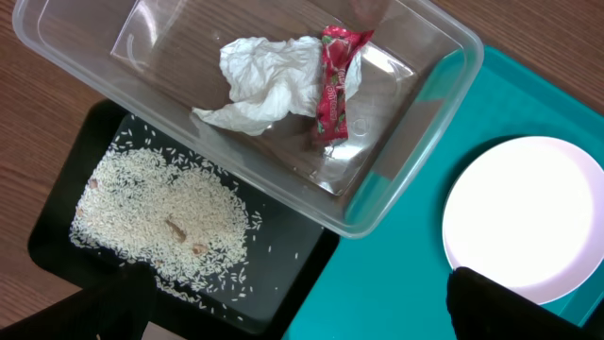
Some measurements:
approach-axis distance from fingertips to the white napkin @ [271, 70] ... 8.7 in.
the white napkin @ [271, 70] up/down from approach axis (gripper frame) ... Up 1.2 in.
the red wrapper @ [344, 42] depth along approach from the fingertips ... 10.0 in.
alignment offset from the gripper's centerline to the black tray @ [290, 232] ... Left 0.6 in and down 5.5 in.
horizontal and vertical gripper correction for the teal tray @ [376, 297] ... Right 3.3 in and down 8.5 in.
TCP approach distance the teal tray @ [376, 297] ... 7.2 in.
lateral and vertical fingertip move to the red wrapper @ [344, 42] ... Right 1.6 in and up 2.1 in.
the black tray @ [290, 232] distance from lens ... 13.5 in.
